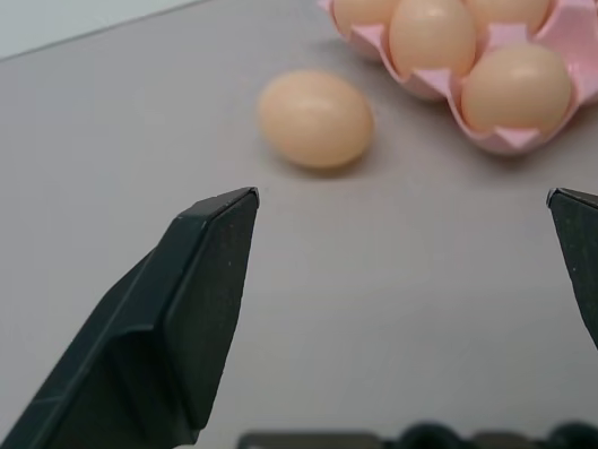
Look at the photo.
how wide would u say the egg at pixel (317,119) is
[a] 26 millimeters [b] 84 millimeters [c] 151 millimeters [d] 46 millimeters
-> d
